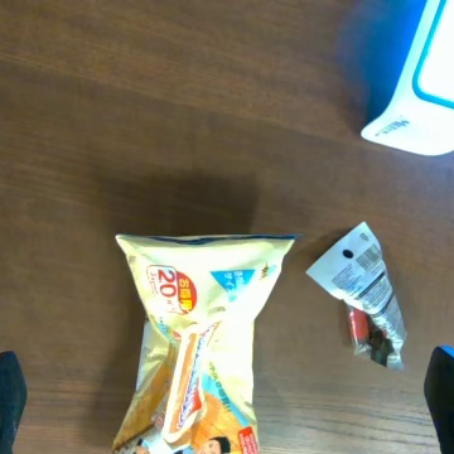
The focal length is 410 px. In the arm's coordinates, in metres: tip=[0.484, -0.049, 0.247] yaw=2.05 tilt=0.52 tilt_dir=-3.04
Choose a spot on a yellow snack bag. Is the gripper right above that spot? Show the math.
Yellow snack bag: pixel (206, 276)
Going straight down, the gripper lands at: (170, 284)
Error right in the picture ≈ 0.026 m
Error up in the picture ≈ 0.004 m
Picture right, in the arm's axes = (cos(yaw), sin(yaw)) = (cos(2.05), sin(2.05)) = (-0.461, 0.887)
Picture up, in the arm's axes = (-sin(yaw), cos(yaw)) = (-0.887, -0.461)
Move = error right × picture right + error up × picture up = 0.026 × (-0.461, 0.887) + 0.004 × (-0.887, -0.461) = (-0.016, 0.021) m
Goal = tip + move = (0.484, -0.049) + (-0.016, 0.021) = (0.468, -0.028) m
Distance to move = √((-0.016)² + 0.021²) = 0.026 m
Lined up (within 0.02 m)? 0.026 ≥ 0.02, so no
